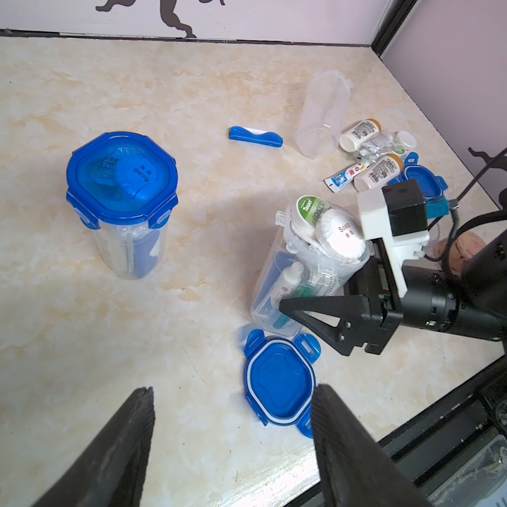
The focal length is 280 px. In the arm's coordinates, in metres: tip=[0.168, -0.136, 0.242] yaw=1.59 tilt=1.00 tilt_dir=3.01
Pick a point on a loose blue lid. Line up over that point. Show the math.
Loose blue lid: pixel (280, 381)
Where the gripper would land: (180, 411)
Gap right in the picture ≈ 0.114 m
Gap up in the picture ≈ 0.029 m
Picture right, in the arm's axes = (cos(yaw), sin(yaw)) = (cos(1.59), sin(1.59)) = (-0.019, 1.000)
Picture up, in the arm's axes = (-sin(yaw), cos(yaw)) = (-1.000, -0.019)
Move = gap right × picture right + gap up × picture up = 0.114 × (-0.019, 1.000) + 0.029 × (-1.000, -0.019) = (-0.031, 0.113) m
Target = tip + move = (0.168, -0.136) + (-0.031, 0.113) = (0.137, -0.023) m
Length of the move = √((-0.031)² + 0.113²) = 0.117 m
Lined up already (within 0.02 m)? 0.117 ≥ 0.02, so no
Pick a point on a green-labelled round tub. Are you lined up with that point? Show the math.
Green-labelled round tub: pixel (307, 208)
Where the gripper would land: (180, 411)
Gap right in the picture ≈ 0.091 m
Gap up in the picture ≈ 0.150 m
Picture right, in the arm's axes = (cos(yaw), sin(yaw)) = (cos(1.59), sin(1.59)) = (-0.019, 1.000)
Picture up, in the arm's axes = (-sin(yaw), cos(yaw)) = (-1.000, -0.019)
Move = gap right × picture right + gap up × picture up = 0.091 × (-0.019, 1.000) + 0.150 × (-1.000, -0.019) = (-0.152, 0.088) m
Target = tip + move = (0.168, -0.136) + (-0.152, 0.088) = (0.016, -0.048) m
Length of the move = √((-0.152)² + 0.088²) = 0.176 m
Lined up (within 0.02 m)? 0.176 ≥ 0.02, so no
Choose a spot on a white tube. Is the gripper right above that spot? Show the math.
White tube: pixel (286, 282)
Where the gripper would land: (180, 411)
Gap right in the picture ≈ 0.082 m
Gap up in the picture ≈ 0.097 m
Picture right, in the arm's axes = (cos(yaw), sin(yaw)) = (cos(1.59), sin(1.59)) = (-0.019, 1.000)
Picture up, in the arm's axes = (-sin(yaw), cos(yaw)) = (-1.000, -0.019)
Move = gap right × picture right + gap up × picture up = 0.082 × (-0.019, 1.000) + 0.097 × (-1.000, -0.019) = (-0.099, 0.080) m
Target = tip + move = (0.168, -0.136) + (-0.099, 0.080) = (0.069, -0.056) m
Length of the move = √((-0.099)² + 0.080²) = 0.127 m
Lined up (within 0.02 m)? 0.127 ≥ 0.02, so no
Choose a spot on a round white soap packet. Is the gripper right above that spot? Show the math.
Round white soap packet: pixel (341, 237)
Where the gripper would land: (180, 411)
Gap right in the picture ≈ 0.110 m
Gap up in the picture ≈ 0.117 m
Picture right, in the arm's axes = (cos(yaw), sin(yaw)) = (cos(1.59), sin(1.59)) = (-0.019, 1.000)
Picture up, in the arm's axes = (-sin(yaw), cos(yaw)) = (-1.000, -0.019)
Move = gap right × picture right + gap up × picture up = 0.110 × (-0.019, 1.000) + 0.117 × (-1.000, -0.019) = (-0.119, 0.108) m
Target = tip + move = (0.168, -0.136) + (-0.119, 0.108) = (0.049, -0.028) m
Length of the move = √((-0.119)² + 0.108²) = 0.161 m
Lined up (within 0.02 m)? 0.161 ≥ 0.02, so no
